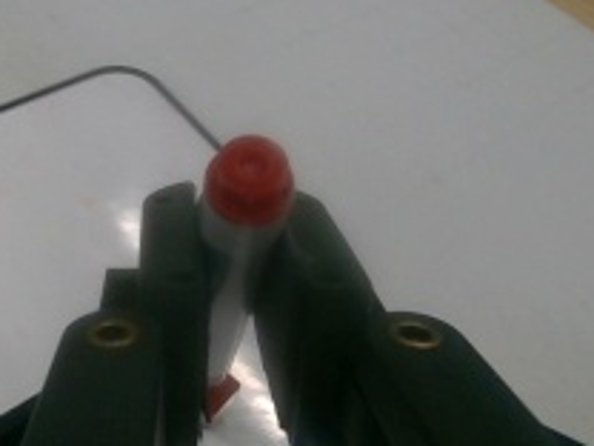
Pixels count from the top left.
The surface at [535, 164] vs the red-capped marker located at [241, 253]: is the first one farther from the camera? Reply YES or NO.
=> YES
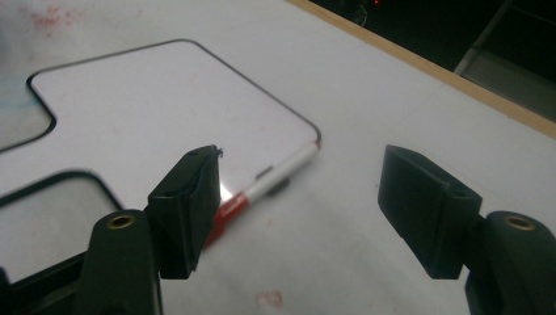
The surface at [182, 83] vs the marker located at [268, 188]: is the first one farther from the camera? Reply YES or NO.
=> YES
